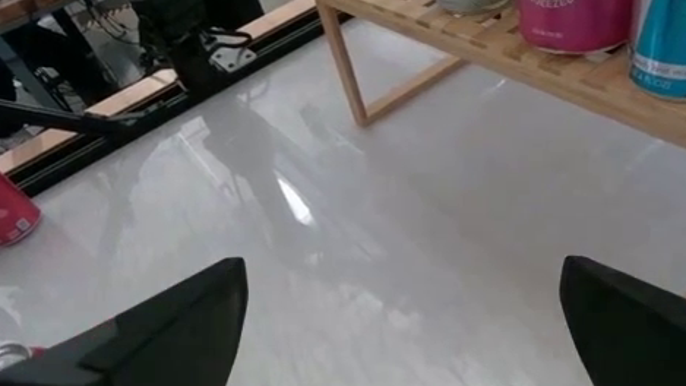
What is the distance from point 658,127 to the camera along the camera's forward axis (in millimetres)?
215

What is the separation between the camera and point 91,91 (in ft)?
7.895

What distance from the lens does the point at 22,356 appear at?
278mm

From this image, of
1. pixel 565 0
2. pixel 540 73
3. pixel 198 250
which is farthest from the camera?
pixel 198 250

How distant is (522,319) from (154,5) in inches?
21.96

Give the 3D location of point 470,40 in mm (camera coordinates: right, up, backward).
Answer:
(81, 97, -300)

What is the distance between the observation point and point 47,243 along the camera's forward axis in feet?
1.890

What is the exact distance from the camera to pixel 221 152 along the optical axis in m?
0.606

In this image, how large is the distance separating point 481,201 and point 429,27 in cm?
16.8

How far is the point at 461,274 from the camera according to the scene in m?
0.377

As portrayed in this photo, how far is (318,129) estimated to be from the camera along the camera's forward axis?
581 mm

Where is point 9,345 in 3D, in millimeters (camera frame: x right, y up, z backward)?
(-196, -90, -286)

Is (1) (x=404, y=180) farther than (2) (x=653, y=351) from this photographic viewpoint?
Yes

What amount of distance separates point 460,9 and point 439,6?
2.6 centimetres

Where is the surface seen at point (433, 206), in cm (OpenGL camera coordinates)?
(8.4, -1.3, -43.6)

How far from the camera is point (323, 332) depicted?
1.233ft

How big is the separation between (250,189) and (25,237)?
0.301m

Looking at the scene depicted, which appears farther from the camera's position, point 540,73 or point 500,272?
point 500,272

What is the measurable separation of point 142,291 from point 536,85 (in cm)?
39.8

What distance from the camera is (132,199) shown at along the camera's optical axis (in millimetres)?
589

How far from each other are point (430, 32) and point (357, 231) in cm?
19.2

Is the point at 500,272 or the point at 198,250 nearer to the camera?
the point at 500,272

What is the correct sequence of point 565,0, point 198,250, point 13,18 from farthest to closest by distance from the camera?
point 13,18 → point 198,250 → point 565,0
